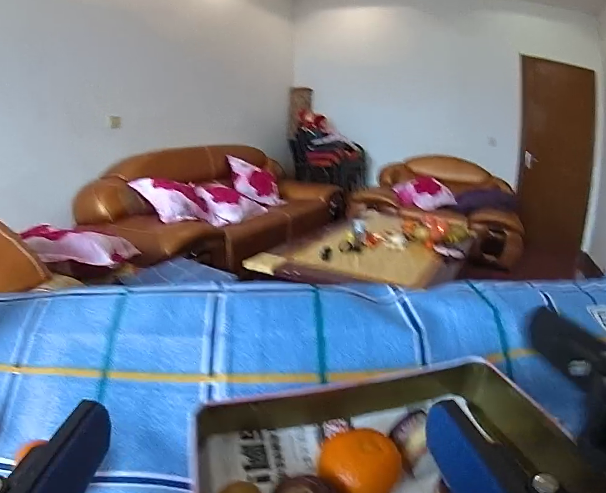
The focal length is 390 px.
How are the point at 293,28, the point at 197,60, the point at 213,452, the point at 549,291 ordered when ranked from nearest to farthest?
the point at 213,452, the point at 549,291, the point at 197,60, the point at 293,28

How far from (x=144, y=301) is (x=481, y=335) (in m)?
0.275

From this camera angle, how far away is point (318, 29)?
161.05 inches

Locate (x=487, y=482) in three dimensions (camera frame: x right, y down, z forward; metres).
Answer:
(0.044, 0.052, 0.068)

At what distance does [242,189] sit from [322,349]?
2670mm

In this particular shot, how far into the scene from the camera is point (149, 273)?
134.6 cm

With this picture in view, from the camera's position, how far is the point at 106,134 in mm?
2291

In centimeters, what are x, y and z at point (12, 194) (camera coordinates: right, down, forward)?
(-165.3, -36.0, 173.6)

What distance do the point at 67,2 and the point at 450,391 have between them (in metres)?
2.802

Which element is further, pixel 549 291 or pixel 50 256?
pixel 50 256

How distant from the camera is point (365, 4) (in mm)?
3802

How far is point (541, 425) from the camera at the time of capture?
7.01 inches

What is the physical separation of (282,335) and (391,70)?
13.975 ft

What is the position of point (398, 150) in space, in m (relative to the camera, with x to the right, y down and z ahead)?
(1.047, -1.057, 4.022)

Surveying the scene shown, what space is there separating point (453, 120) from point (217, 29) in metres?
2.515

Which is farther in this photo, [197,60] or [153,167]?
[197,60]

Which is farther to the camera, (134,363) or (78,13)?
(78,13)

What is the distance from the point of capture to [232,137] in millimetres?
3488

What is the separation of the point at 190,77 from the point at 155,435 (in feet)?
10.537

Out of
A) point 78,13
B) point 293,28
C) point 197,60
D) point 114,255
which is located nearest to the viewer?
point 114,255

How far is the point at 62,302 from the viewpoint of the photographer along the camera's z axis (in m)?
0.271

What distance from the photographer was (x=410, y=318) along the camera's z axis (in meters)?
0.297

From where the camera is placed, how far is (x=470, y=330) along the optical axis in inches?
11.36
